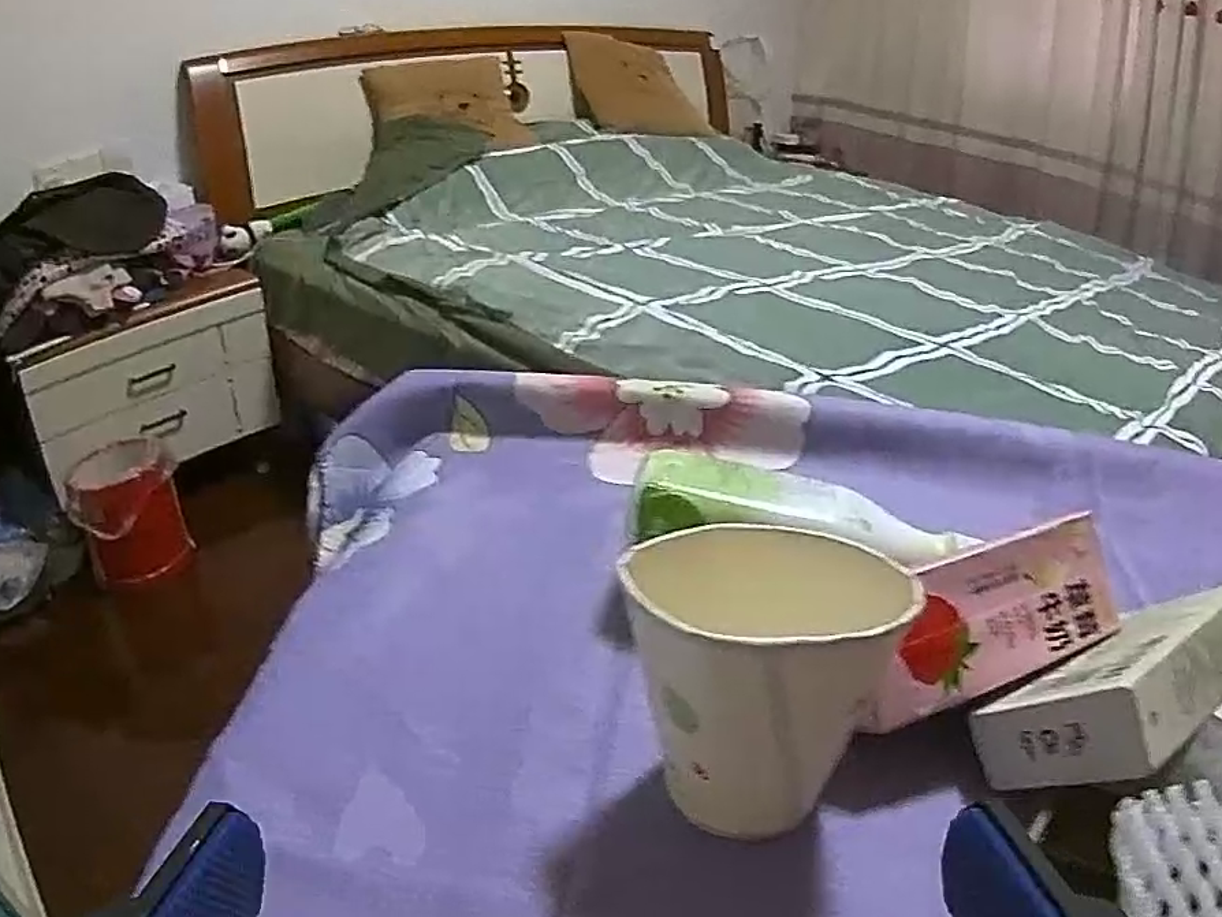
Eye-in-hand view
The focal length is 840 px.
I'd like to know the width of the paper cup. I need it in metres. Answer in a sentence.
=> The span of the paper cup from edge to edge is 0.071 m.
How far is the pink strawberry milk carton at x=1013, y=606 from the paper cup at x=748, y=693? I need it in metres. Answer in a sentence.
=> The paper cup at x=748, y=693 lies at a distance from the pink strawberry milk carton at x=1013, y=606 of about 0.124 m.
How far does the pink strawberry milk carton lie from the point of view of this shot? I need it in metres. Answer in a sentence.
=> Seen from the camera, the pink strawberry milk carton lies at a depth of 0.274 m.
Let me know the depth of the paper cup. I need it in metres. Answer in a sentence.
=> From the viewpoint of this photo, the paper cup is 0.219 m away.
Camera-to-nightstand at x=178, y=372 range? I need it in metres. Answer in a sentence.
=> In camera coordinates, the nightstand at x=178, y=372 has a depth of 1.630 m.
